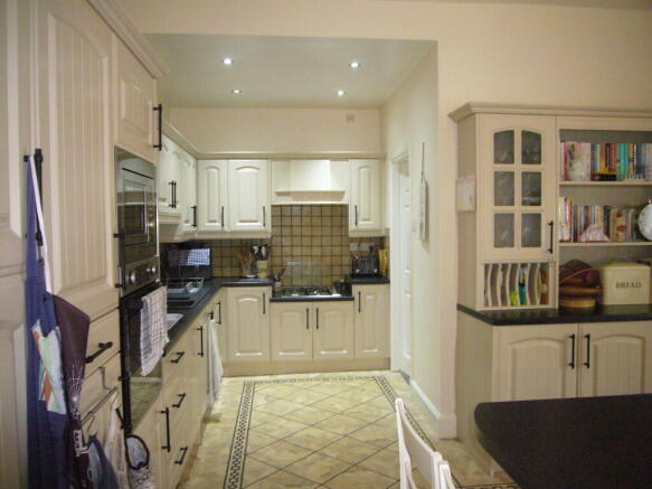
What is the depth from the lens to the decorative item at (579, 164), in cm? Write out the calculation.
Edges: (581, 143), (578, 181)
Physical size parallel to the image plane ≈ 24.2 cm
Size in pixels = √((581 - 578)² + (181 - 143)²) = 38 px
Focal length ≈ 530 px
Distance = focal length · physical size / size in pixels = 530 · 24.2 / 38 = 337.5 cm
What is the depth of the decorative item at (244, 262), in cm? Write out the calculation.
Edges: (242, 247), (250, 277)
Physical size parallel to the image plane ≈ 31.8 cm
Size in pixels = √((250 - 242)² + (277 - 247)²) = 31 px
Distance = focal length · physical size / size in pixels = 530 · 31.8 / 31 = 543.7 cm
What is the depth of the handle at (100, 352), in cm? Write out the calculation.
Edges: (85, 362), (111, 341)
Physical size parallel to the image plane ≈ 9.3 cm
Size in pixels = √((111 - 85)² + (362 - 341)²) = 33 px
Distance = focal length · physical size / size in pixels = 530 · 9.3 / 33 = 149.4 cm
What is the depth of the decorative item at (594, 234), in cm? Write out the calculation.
Edges: (579, 240), (609, 239)
Physical size parallel to the image plane ≈ 19.6 cm
Size in pixels = √((609 - 579)² + (240 - 239)²) = 30 px
Distance = focal length · physical size / size in pixels = 530 · 19.6 / 30 = 346.3 cm
